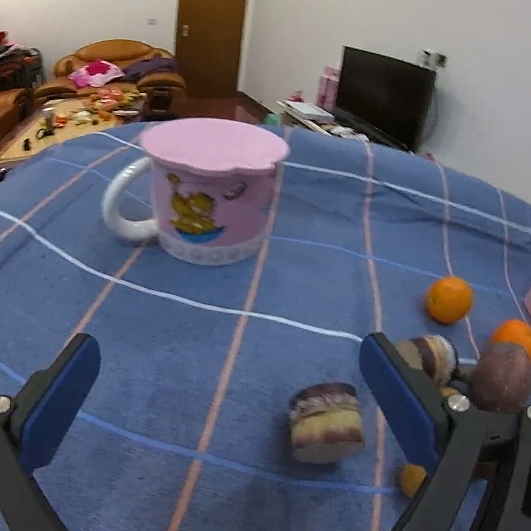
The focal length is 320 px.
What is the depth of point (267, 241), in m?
0.26
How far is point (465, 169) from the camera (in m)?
1.19
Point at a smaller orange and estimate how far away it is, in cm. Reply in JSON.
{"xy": [451, 295], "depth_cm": 18.6}
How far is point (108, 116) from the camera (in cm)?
155.9
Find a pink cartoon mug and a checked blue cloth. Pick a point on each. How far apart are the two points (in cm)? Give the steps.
Pink cartoon mug: pixel (213, 168), depth ≈ 17.7 cm
Checked blue cloth: pixel (173, 467), depth ≈ 11.4 cm
Offset across the image ≈ 14.1 cm
Depth offset = 17.7 - 11.4 = 6.3 cm
Distance = sqrt(offset across the image^2 + depth offset^2) = sqrt(14.1^2 + 6.3^2) = 15.4 cm
